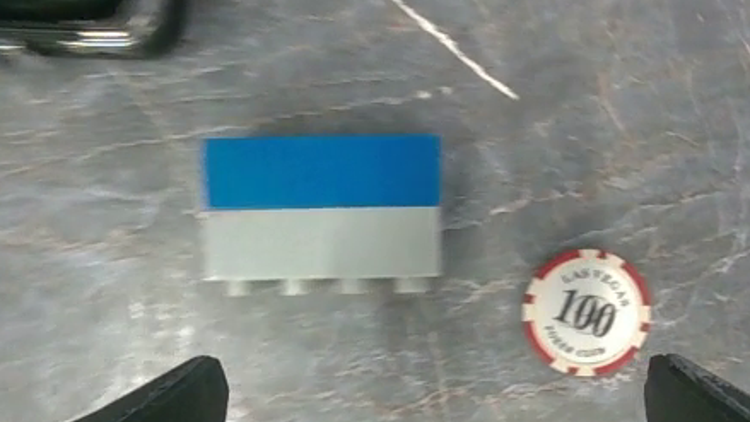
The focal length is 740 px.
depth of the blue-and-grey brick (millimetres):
199
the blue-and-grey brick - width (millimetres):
39
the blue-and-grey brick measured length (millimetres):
65
